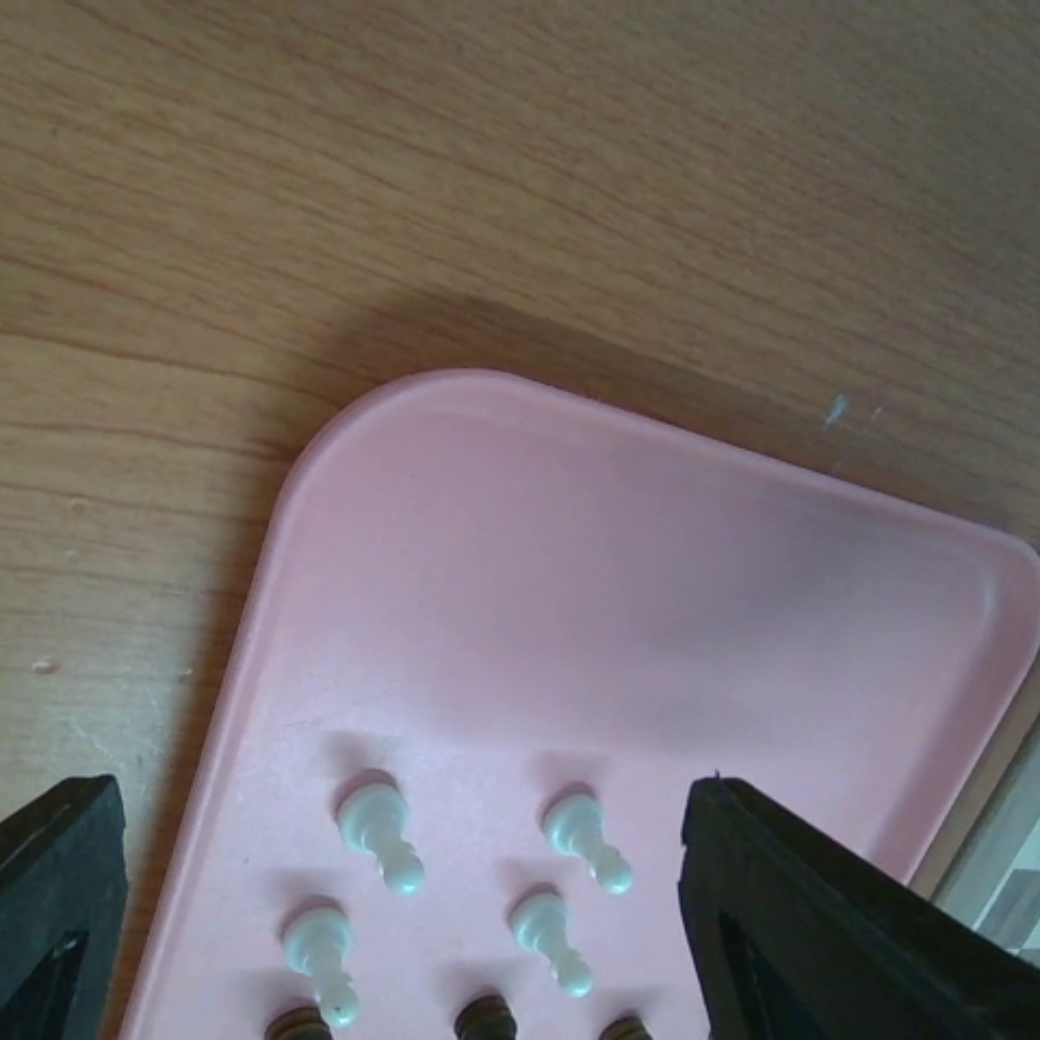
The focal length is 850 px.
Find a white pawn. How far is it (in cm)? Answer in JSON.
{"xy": [573, 824], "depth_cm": 20.1}
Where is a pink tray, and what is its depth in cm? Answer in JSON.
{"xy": [529, 590], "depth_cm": 18.0}
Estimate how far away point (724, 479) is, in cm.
18.4
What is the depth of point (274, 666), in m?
0.165
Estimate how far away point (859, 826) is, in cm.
25.2
